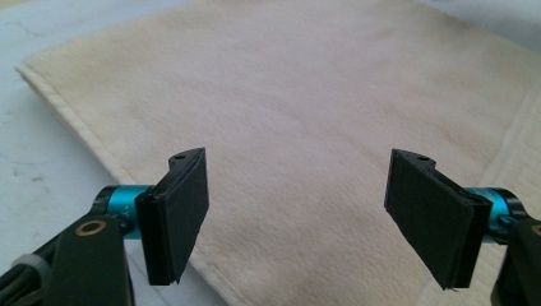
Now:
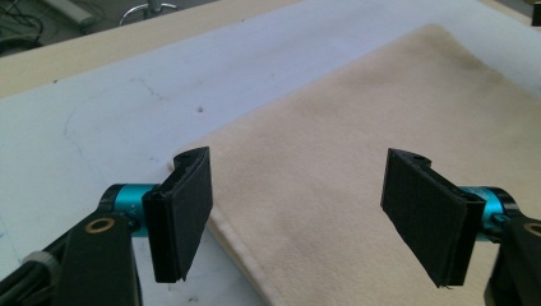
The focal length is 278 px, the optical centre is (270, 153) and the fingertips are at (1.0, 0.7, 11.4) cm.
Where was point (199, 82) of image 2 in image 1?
[80, 20]
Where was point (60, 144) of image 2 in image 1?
out of view
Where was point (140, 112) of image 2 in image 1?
[12, 47]
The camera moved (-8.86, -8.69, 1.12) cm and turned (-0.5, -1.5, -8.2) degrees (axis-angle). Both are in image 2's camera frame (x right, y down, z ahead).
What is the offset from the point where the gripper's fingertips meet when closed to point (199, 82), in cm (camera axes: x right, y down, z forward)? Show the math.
In image 1: (80, 20)
Lens distortion: small
Without the rotation = (80, 20) rotated by (0.5, 1.5, 8.2) degrees = (110, -6)
Parallax in x = 110 - 199 = -89 px
Pixels from centre = 110 - 270 = -160 px
Depth = (focal length * move right - pixels from centre * move ahead) / parallax = (278 * (-8.86) - (-160) * 1.12) / (-89) = (-2463.08 - (-179.2)) / (-89) = -2283.88 / (-89) = 25.7 cm
Right of the camera = (x - centre x) * depth / focal length = (199 - 270) * 25.7 / 278 = -6.6 cm
Down from the camera = (y - centre y) * depth / focal length = (82 - 153) * 25.7 / 278 = -6.6 cm
From the fingertips = (right, down, depth) - fingertips = (-6.6, -6.6, 25.7) - (1.0, 0.7, 11.4) = (-7.6, -7.3, 14.3) cm
Between the fingers? no
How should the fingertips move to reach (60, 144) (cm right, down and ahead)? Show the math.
In image 1: out of view, so can't triangulate
Depth by eye ≈ 19.8 cm
Right of the camera = (x - centre x) * depth / focal length = (60 - 270) * 19.8 / 278 = -15.0 cm
Down from the camera = (y - centre y) * depth / focal length = (144 - 153) * 19.8 / 278 = -0.6 cm
From the fingertips = (right, down, depth) - fingertips = (-15.0, -0.6, 19.8) - (1.0, 0.7, 11.4) = (-16.0, -1.3, 8.4) cm
Between the fingers? no
